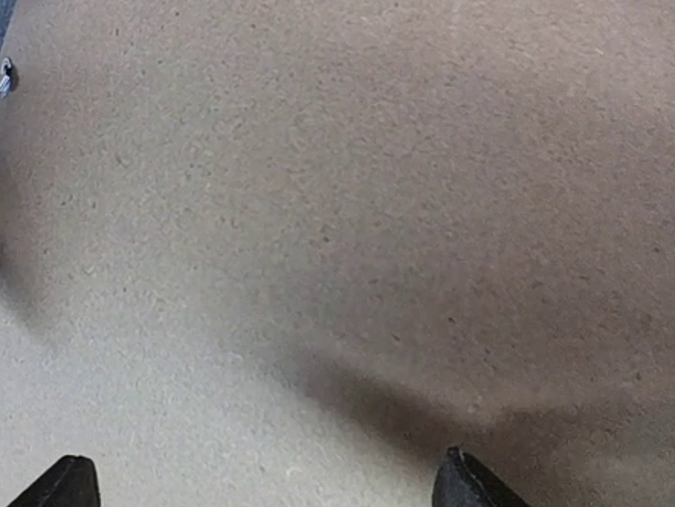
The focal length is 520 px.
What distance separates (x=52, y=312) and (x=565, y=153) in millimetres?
173

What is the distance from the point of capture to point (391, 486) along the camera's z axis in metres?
0.12

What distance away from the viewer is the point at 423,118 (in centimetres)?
11.9

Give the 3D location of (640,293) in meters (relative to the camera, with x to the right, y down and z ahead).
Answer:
(0.064, 0.009, 0.097)

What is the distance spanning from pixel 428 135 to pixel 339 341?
2.09 inches

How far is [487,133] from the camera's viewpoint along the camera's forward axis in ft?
0.36

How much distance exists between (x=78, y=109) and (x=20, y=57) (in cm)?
5.8

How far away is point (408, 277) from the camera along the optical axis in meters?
0.12

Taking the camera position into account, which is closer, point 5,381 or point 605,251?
point 605,251

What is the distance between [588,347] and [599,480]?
30 mm

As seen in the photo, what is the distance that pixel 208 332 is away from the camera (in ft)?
0.47

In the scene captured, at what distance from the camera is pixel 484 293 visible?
11.2cm

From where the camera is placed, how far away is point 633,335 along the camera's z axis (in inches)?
3.85

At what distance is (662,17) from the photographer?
0.09 m

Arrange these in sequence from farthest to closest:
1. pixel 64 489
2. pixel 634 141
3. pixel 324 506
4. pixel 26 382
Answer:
pixel 26 382 → pixel 324 506 → pixel 634 141 → pixel 64 489

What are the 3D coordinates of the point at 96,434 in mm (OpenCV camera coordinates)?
(-80, 63, 159)

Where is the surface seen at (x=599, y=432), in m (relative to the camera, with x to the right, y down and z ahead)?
(0.057, 0.039, 0.100)

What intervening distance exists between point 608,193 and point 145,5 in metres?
0.15

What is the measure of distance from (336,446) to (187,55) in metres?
0.12

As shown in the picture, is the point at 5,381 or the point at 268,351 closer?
the point at 268,351

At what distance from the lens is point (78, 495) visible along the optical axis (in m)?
0.08

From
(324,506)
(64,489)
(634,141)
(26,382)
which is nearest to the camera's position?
(64,489)

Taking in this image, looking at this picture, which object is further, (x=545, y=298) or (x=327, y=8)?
(x=327, y=8)
